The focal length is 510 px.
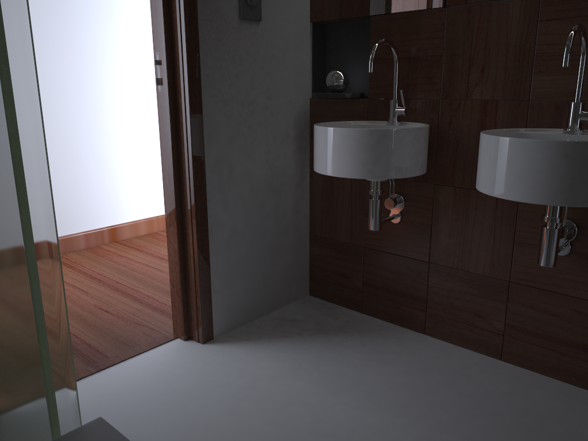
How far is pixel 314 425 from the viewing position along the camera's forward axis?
5.09ft

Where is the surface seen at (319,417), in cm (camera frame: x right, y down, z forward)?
(8, 62, 159)

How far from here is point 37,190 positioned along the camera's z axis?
75 cm

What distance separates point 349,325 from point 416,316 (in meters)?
0.28

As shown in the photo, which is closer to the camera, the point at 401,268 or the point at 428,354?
the point at 428,354

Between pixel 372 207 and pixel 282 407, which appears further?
pixel 372 207

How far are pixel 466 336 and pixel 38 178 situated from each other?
1704 mm

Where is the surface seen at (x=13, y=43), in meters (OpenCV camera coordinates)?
(-0.38, -0.24, 0.69)

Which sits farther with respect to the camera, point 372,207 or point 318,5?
point 318,5

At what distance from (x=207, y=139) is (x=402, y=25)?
0.85 metres

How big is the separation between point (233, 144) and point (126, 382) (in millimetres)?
958

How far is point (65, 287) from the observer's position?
8.61 feet

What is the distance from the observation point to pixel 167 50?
1.80 m

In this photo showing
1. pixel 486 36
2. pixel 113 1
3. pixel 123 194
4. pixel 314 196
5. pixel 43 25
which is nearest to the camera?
pixel 486 36

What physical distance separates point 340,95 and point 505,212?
0.79 meters

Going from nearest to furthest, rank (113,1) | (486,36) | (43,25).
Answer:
(486,36) → (43,25) → (113,1)

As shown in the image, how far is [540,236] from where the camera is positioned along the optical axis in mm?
1567

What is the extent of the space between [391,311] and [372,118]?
2.71ft

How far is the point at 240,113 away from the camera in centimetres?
200

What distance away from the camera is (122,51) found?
3.26m

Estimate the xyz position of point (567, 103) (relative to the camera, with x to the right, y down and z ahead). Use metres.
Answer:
(0.86, -0.37, 1.60)

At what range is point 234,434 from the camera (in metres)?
1.51

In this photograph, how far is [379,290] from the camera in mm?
2231
